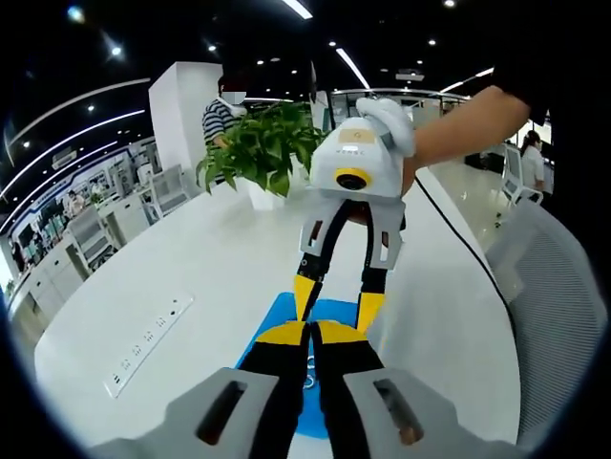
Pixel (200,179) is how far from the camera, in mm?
The depth is 524 millimeters.
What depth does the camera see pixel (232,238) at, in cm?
It's 52.5 centimeters away.
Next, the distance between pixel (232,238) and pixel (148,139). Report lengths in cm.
They're about 544.8 centimeters apart.
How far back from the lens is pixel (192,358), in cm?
Pixel (192,358) sits about 22.3 centimeters away.
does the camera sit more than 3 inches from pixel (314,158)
yes
